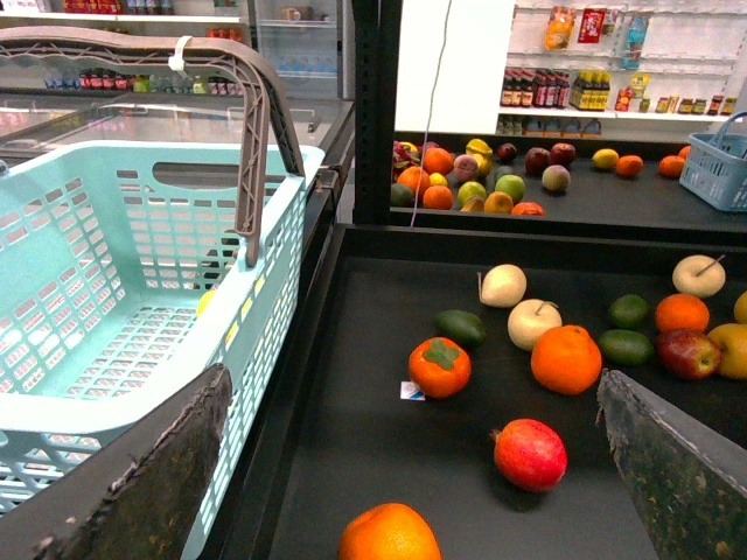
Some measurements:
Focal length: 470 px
In the gripper's camera frame: up or down to point at the big orange fruit @ (390,531)?
Down

how far is the handle @ (86,47) in front of gripper along the direction its pointing
Round it. Spell it out.
Twenty-four centimetres

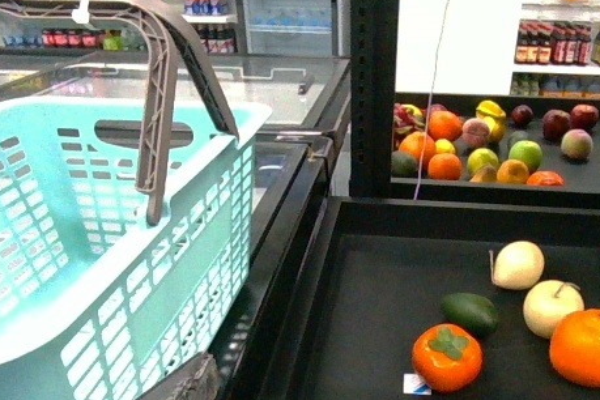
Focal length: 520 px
In the gripper's camera frame: up or down to point at the handle @ (171,37)?
Up

how far is the handle @ (171,37) in front of gripper along the direction its pointing
Round it. Spell it out.
Twenty-five centimetres

